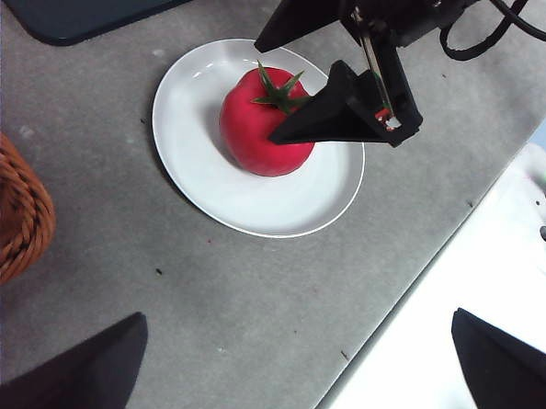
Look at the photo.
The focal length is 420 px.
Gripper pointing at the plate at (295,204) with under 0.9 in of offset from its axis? no
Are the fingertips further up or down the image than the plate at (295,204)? down
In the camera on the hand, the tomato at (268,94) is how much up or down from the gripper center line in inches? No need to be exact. up: 2
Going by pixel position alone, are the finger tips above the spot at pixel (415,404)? yes
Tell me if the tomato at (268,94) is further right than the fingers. no
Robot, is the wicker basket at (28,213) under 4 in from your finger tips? no
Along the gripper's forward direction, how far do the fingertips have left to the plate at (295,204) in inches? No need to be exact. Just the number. 9
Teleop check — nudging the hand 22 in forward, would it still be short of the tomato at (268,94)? no
